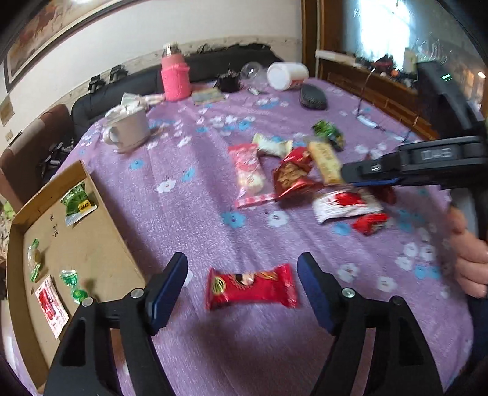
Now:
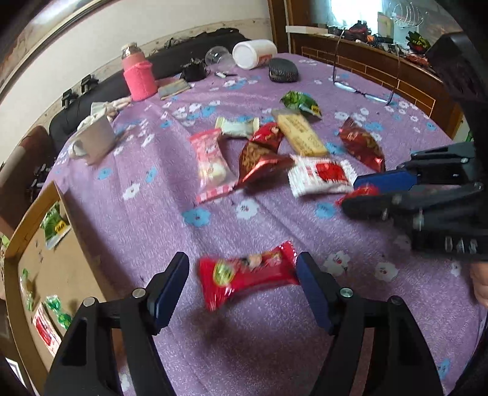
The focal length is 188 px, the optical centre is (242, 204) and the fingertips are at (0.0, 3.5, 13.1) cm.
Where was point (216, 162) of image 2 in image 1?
[255, 174]
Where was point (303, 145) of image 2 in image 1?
[328, 171]
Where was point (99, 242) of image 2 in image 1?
[128, 226]
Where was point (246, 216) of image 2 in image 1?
[277, 224]
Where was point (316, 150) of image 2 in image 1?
[339, 177]
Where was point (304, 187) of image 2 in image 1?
[329, 208]
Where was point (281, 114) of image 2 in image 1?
[312, 141]
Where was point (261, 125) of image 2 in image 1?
[294, 148]
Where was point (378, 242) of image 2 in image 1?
[383, 260]
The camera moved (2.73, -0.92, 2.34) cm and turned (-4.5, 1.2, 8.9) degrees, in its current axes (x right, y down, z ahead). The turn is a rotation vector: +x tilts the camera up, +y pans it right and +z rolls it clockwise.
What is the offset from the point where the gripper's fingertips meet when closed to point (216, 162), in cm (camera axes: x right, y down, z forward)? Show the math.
Match in image 1: (255, 174)
Lens distortion: small
With the camera's turn undone = (255, 174) rotated by (4.5, -1.2, -8.9) degrees = (245, 157)
Shift in x = 245 - 216 = 29 px
Pixels from centre = 245 - 242 = 3 px
Depth = (focal length * move right - pixels from centre * move ahead) / shift = (188 * 2.73 - 3 * 2.34) / 29 = (513.24 - 7.02) / 29 = 506.22 / 29 = 17.5 cm
Right of the camera = (x - centre x) * depth / focal length = (216 - 242) * 17.5 / 188 = -2.4 cm
Down from the camera = (y - centre y) * depth / focal length = (162 - 204) * 17.5 / 188 = -3.9 cm
Offset = (right, down, depth) - fingertips = (-2.4, -3.9, 17.5) - (0.0, 3.5, 13.1) = (-2.4, -7.4, 4.4) cm
Between the fingers? no
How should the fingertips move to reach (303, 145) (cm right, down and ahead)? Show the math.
Match in image 1: (328, 171)
Lens distortion: too large to triangulate
Depth by eye ≈ 17.6 cm
Right of the camera ≈ 6.1 cm
Down from the camera ≈ -6.0 cm
Offset = (right, down, depth) - fingertips = (6.1, -6.0, 17.6) - (0.0, 3.5, 13.1) = (6.1, -9.5, 4.5) cm
Between the fingers? no
